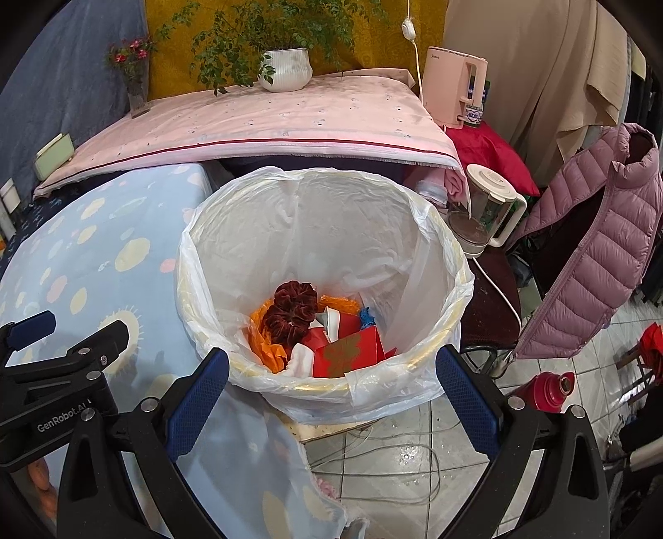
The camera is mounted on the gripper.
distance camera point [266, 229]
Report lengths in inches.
12.0
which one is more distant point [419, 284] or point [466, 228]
point [466, 228]
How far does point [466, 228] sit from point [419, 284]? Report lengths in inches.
16.3
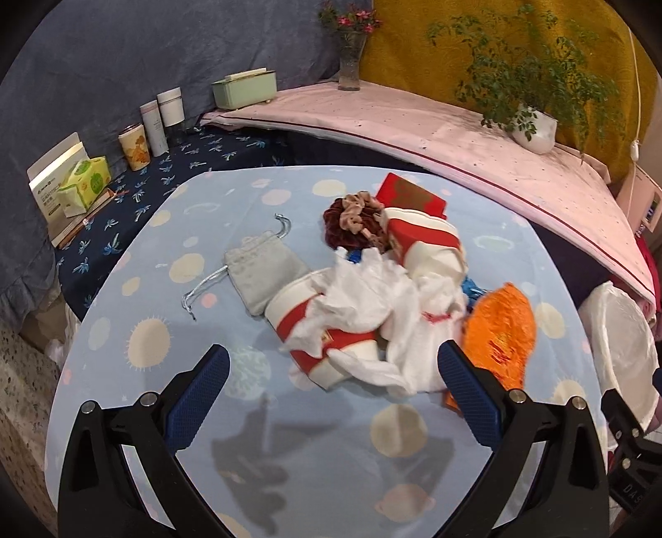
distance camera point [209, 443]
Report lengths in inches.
6.0
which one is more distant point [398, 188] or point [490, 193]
point [490, 193]
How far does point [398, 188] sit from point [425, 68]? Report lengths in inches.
35.6
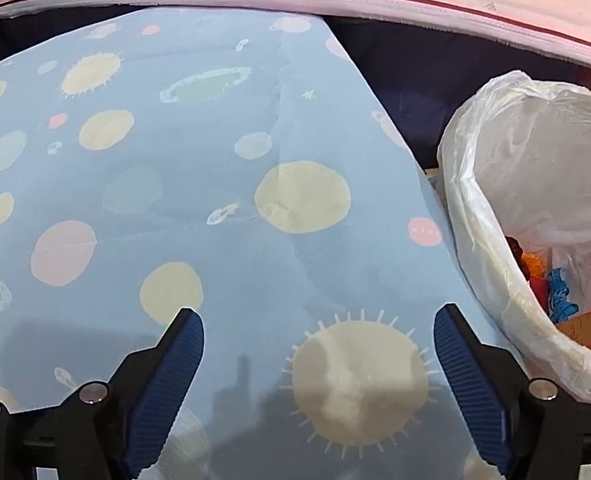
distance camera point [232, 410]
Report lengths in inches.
6.6
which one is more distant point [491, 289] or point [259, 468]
point [491, 289]
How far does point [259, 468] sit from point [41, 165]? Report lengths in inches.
9.9
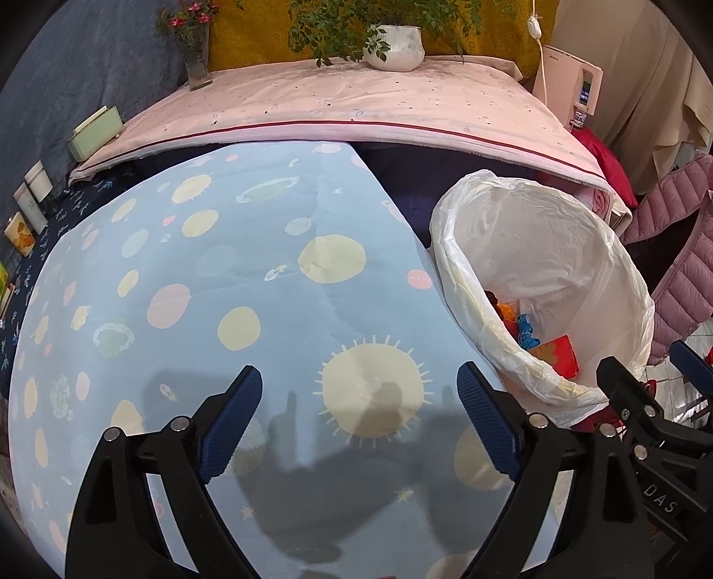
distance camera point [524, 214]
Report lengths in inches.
11.0
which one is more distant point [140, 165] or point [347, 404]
point [140, 165]
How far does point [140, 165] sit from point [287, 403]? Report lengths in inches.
31.3
